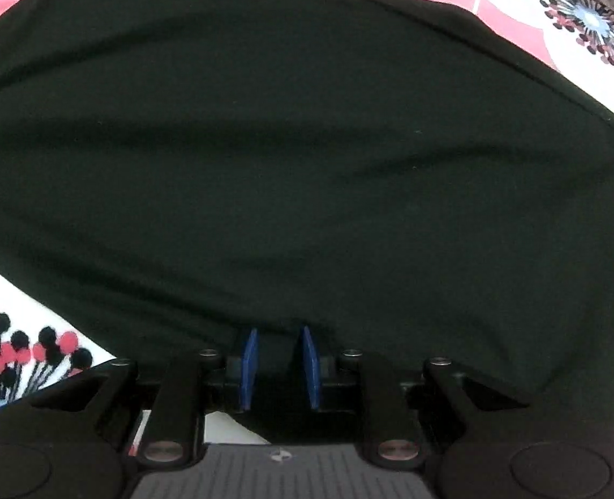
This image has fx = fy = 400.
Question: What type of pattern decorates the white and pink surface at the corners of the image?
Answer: Floral

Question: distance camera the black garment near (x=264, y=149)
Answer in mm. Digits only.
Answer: 178

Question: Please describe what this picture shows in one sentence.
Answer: A robotic gripper with blue-tipped fingers is positioned over a large piece of black fabric, which lies on a white and pink cloth with a floral pattern.

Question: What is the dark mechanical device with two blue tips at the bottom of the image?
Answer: A robotic gripper

